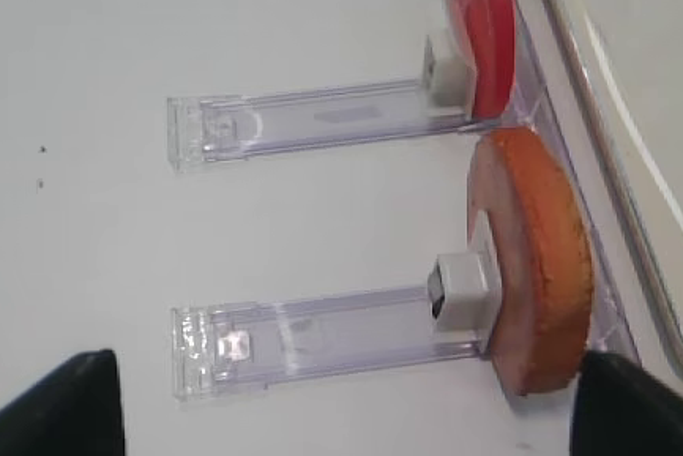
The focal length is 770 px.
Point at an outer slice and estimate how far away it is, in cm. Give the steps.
Location: (519, 185)
Endpoints: (510, 130), (556, 389)
Span in pixels = √((556 − 510)² + (389 − 130)²) = 263 px
Actual span ≈ 8.9 cm
Distance from the camera = focal length × actual span / span in pixels = 770 × 8.9 / 263 = 26.1 cm
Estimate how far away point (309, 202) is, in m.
0.360
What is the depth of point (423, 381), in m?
0.315
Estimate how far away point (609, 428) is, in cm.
10.3
